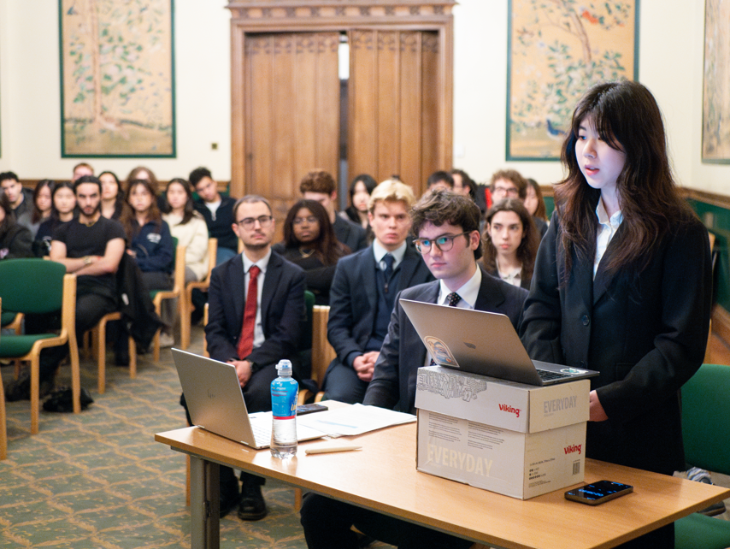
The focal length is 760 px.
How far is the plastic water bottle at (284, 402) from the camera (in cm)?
178.5
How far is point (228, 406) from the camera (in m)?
1.881
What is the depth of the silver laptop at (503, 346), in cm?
152.1
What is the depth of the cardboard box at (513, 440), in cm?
151.6
